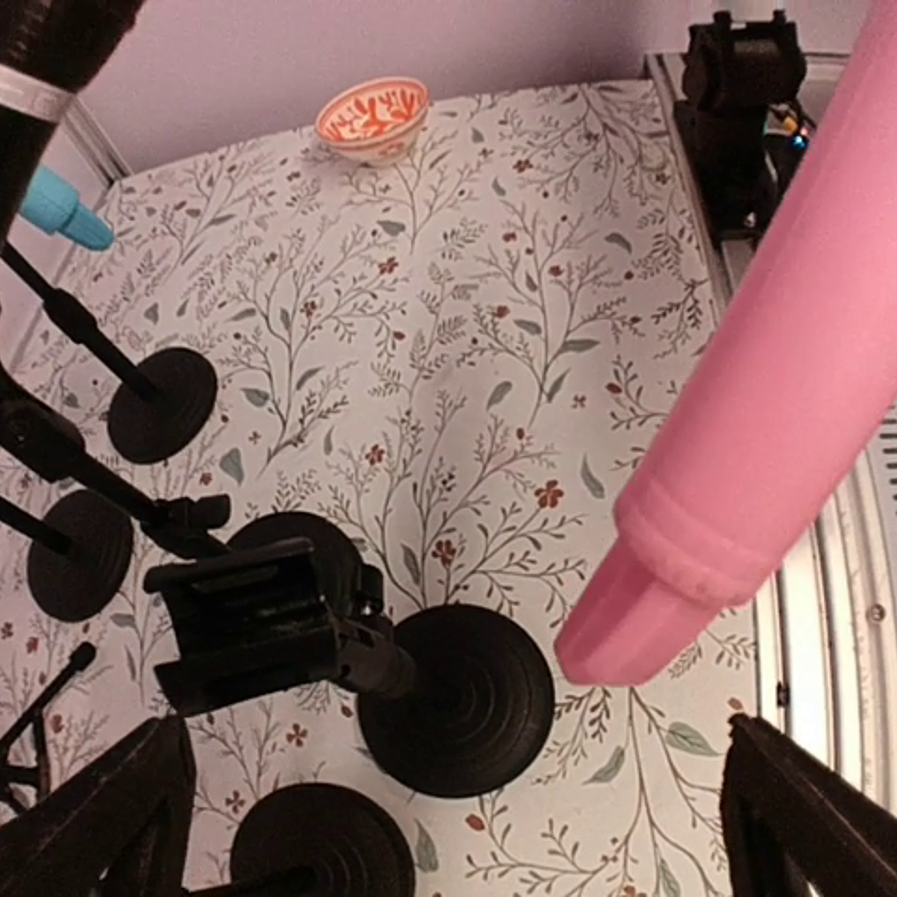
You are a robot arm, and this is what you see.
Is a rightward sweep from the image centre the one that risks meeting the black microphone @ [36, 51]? No
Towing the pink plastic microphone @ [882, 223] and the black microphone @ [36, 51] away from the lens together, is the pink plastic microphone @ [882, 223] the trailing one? Yes
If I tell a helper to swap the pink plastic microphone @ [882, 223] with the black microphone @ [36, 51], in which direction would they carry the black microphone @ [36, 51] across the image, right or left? Right
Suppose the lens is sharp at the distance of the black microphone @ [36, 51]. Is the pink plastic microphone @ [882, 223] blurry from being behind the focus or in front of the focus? In front of the focus
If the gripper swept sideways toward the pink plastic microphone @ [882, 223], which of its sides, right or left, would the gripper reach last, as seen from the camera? Right
